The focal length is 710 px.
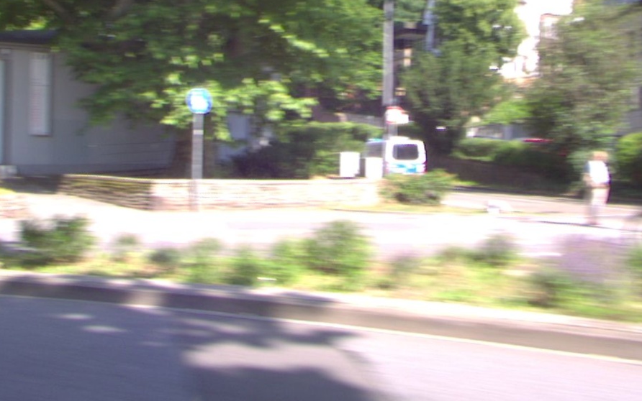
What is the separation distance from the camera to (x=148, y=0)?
2429cm

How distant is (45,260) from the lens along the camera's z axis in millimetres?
8631

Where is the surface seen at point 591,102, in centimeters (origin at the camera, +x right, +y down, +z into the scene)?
(1203, -422, 3164)

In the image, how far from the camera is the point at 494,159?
123ft

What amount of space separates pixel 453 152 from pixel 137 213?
28562mm

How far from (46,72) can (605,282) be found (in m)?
25.1

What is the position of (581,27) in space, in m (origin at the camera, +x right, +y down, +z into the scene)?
(11.49, -7.36, 31.12)

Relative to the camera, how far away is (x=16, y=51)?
2659 cm

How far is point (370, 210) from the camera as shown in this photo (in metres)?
18.9

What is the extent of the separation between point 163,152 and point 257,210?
11.8m

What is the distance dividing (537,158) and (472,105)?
8.10 meters

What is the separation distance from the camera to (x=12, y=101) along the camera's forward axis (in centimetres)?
2668

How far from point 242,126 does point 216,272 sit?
2342 centimetres

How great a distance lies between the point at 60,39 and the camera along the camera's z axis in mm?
25791

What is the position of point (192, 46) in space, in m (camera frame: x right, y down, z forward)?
(-4.08, -4.72, 22.08)

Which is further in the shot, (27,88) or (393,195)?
(27,88)

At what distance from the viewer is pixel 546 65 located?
30904 mm

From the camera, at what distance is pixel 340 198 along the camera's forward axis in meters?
19.8

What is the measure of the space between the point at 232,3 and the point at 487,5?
52937mm

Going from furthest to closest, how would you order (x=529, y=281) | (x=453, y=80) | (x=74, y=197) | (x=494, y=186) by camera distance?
(x=453, y=80) > (x=494, y=186) > (x=74, y=197) > (x=529, y=281)

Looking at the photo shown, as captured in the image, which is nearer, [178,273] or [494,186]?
[178,273]

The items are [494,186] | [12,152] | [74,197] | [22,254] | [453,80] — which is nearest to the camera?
[22,254]

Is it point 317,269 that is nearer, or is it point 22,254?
point 317,269
